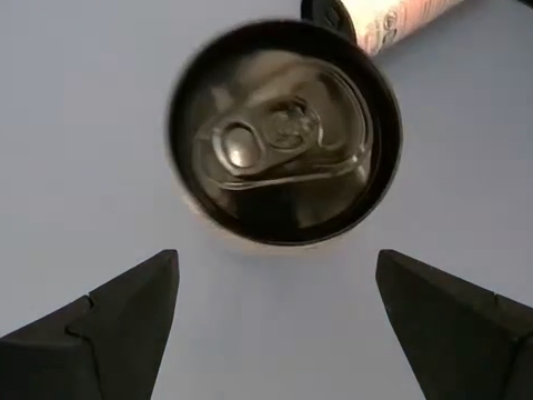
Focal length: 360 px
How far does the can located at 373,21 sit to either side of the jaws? Right: 6.3cm
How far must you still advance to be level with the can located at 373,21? 13.3cm
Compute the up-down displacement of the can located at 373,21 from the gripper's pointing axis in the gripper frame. Up: 8.3cm
